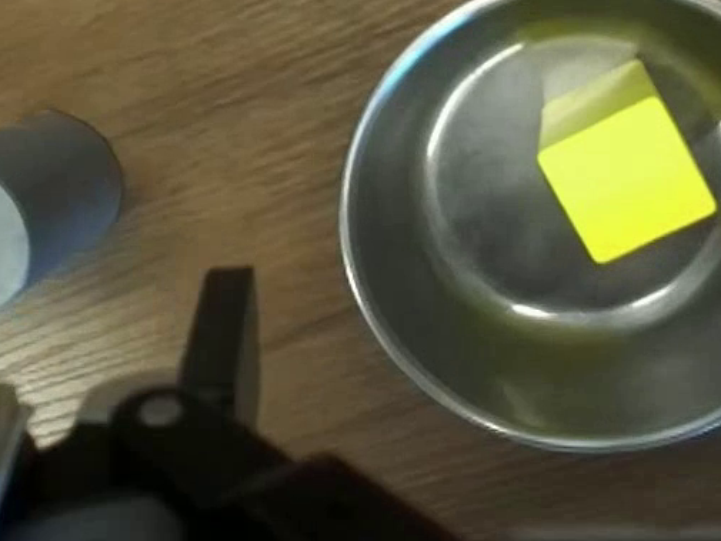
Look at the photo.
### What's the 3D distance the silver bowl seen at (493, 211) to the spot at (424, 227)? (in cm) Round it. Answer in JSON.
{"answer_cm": 2}

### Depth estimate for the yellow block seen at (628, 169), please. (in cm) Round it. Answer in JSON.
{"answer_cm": 24}

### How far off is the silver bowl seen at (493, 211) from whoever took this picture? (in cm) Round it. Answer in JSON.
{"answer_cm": 31}

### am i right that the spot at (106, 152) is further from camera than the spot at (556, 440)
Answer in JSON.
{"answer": true}

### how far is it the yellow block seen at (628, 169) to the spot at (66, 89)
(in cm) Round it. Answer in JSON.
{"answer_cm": 18}

